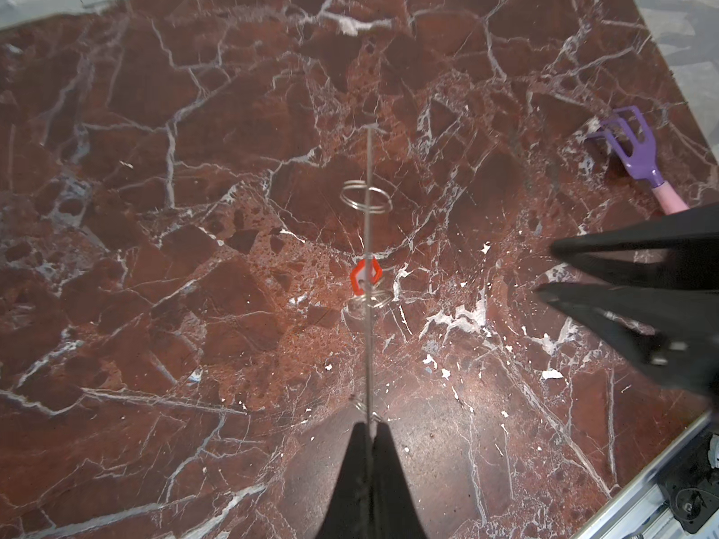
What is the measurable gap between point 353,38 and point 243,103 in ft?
0.491

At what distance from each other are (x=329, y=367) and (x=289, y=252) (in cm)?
11.8

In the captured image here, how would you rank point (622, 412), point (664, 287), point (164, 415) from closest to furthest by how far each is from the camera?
point (664, 287) < point (164, 415) < point (622, 412)

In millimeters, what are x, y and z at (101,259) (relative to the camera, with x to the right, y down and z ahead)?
(-239, -9, 293)

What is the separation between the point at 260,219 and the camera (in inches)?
12.52

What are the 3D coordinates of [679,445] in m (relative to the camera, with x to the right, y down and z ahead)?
(0.399, 0.205, 0.359)

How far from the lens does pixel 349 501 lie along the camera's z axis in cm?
6.5

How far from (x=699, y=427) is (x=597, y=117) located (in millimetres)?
400

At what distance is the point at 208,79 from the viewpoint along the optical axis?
12.83 inches

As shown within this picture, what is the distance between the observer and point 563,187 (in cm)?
37.9

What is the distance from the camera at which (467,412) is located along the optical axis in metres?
0.327

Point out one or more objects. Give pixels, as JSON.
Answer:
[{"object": "loose keyring", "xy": [378, 298]}]

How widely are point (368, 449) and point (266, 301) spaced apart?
0.240m

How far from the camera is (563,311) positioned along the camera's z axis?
18.0 cm

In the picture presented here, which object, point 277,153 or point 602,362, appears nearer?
point 277,153

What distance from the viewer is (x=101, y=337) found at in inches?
11.25

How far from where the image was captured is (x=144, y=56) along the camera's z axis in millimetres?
319
